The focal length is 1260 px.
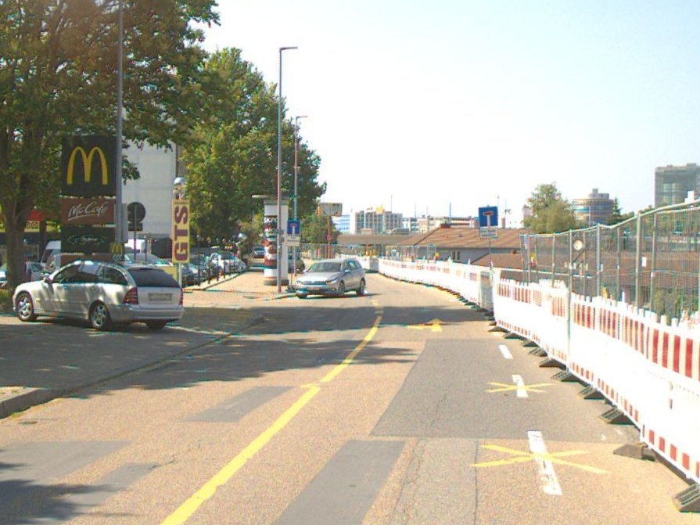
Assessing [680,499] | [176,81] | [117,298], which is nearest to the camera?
[680,499]

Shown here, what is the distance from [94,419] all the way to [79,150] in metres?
22.1

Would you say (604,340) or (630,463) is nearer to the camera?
(630,463)

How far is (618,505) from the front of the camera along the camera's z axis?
317 inches

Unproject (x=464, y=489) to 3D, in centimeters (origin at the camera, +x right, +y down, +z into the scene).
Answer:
(77, 145, 851)

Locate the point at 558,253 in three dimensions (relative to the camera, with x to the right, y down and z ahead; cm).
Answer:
(393, -15, 2394)

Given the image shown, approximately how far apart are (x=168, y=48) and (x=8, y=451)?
24.4m

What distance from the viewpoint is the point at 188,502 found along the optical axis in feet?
26.9

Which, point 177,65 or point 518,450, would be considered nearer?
point 518,450

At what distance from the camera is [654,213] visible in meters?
13.3

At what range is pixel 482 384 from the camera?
15.7 meters

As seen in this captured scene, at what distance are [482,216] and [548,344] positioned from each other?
61.0 ft

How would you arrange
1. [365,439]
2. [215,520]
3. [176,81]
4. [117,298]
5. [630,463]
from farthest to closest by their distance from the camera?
[176,81] → [117,298] → [365,439] → [630,463] → [215,520]

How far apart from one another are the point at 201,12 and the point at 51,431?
25837mm

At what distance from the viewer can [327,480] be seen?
8.85 meters

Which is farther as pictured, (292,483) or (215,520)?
(292,483)

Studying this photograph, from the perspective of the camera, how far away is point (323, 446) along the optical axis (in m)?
10.5

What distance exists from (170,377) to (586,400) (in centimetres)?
613

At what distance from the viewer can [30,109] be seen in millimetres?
30938

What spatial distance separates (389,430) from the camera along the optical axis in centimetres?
1128

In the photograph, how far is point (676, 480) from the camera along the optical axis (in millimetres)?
9081

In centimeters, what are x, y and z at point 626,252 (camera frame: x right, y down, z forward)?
(331, -12, 1528)

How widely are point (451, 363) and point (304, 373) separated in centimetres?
243
